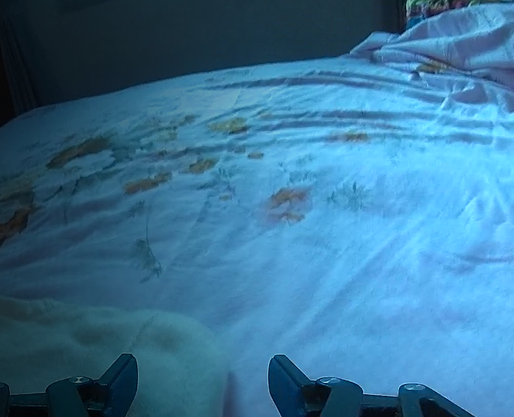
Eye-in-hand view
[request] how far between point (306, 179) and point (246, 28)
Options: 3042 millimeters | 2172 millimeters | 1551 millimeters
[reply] 1551 millimeters
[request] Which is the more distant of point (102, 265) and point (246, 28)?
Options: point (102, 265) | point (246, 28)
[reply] point (246, 28)
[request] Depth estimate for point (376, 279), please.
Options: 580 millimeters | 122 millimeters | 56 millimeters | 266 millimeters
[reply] 266 millimeters
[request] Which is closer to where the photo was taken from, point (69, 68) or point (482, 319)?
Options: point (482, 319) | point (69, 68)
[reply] point (482, 319)
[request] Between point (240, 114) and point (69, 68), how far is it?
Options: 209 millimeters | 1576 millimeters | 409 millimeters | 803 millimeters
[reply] 1576 millimeters
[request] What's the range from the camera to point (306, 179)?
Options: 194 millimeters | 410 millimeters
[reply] 410 millimeters
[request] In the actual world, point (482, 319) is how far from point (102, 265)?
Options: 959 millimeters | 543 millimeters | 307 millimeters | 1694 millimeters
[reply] 307 millimeters
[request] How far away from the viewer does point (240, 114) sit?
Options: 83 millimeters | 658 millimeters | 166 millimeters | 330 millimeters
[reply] 658 millimeters
